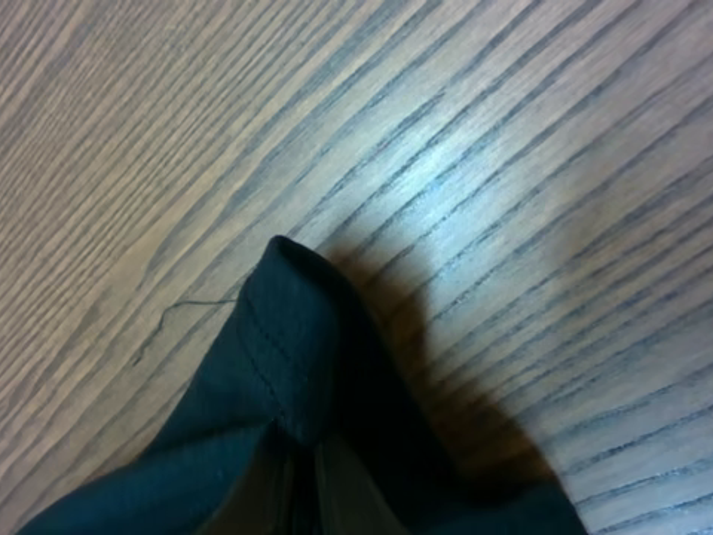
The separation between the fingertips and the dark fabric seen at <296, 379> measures 55 mm.
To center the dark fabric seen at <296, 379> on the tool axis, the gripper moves 2 mm to the left and 23 mm down.
